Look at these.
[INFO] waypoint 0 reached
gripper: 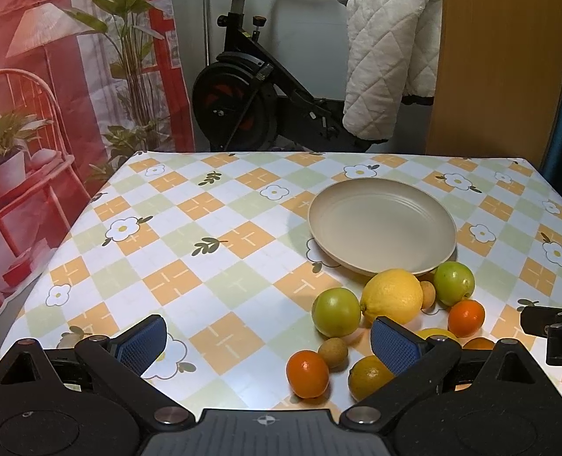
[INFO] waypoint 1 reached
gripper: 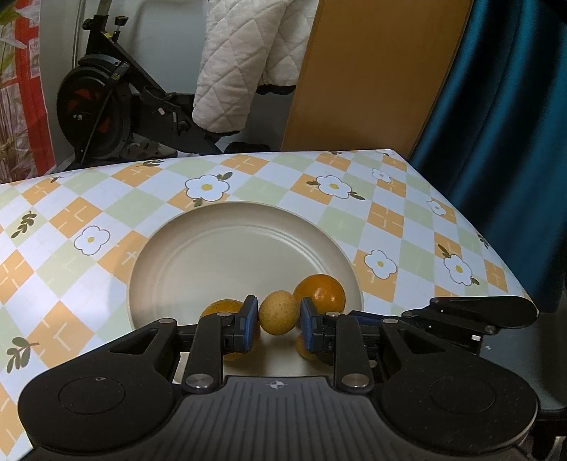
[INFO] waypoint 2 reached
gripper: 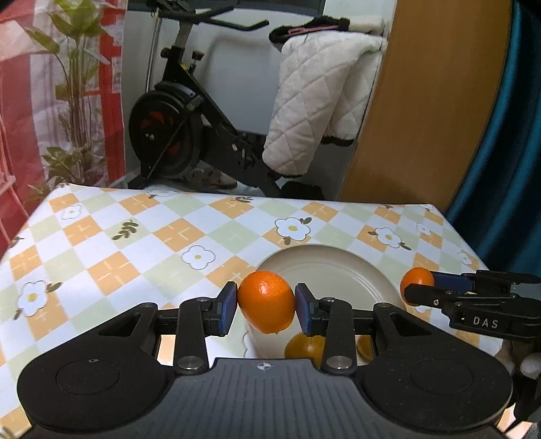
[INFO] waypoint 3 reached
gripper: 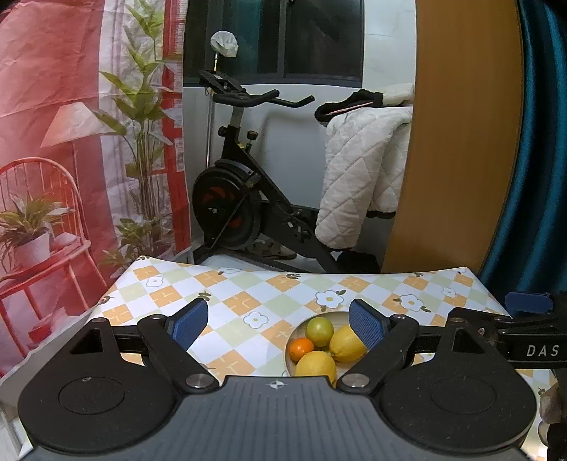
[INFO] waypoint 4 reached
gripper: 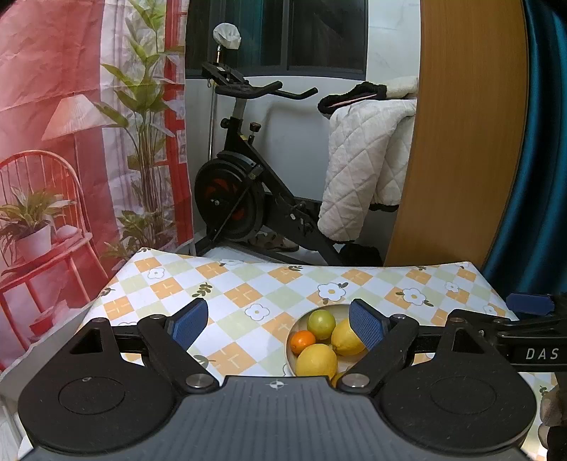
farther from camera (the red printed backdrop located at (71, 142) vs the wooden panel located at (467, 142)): the red printed backdrop
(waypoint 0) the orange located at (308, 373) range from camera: 248 mm
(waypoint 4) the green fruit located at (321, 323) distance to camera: 390 mm
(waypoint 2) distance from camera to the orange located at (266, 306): 138 mm
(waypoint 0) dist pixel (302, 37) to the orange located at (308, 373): 1482 mm
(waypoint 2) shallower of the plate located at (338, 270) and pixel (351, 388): pixel (351, 388)
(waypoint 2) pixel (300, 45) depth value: 659 mm
